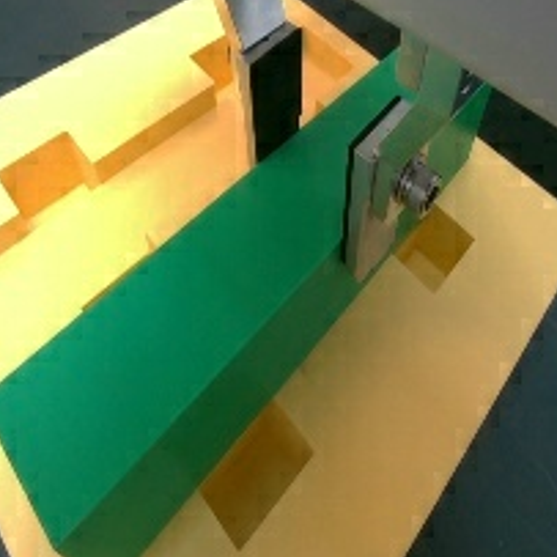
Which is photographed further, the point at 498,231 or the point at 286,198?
the point at 498,231

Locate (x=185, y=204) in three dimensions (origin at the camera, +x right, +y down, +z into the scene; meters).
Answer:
(-0.040, -0.024, 0.185)

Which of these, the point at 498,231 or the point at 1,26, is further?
the point at 1,26

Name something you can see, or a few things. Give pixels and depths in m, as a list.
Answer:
- yellow-orange board [89,124]: 0.205 m

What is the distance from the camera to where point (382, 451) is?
0.14 meters

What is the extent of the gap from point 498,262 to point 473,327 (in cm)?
3.0

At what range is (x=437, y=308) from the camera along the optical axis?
0.541 ft

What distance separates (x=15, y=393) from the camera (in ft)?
0.34

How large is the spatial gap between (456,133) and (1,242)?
188mm

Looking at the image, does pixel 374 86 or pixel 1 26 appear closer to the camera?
pixel 374 86

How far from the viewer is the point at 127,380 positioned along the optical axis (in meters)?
0.10

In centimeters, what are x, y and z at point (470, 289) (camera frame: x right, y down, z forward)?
(7.8, 0.3, 17.0)

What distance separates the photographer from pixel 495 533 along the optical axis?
0.18 metres

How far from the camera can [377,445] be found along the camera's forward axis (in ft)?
0.46

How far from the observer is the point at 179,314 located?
4.54 inches

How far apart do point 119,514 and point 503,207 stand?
0.18 m

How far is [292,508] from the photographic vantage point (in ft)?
0.42

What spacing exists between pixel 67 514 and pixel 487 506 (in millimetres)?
170
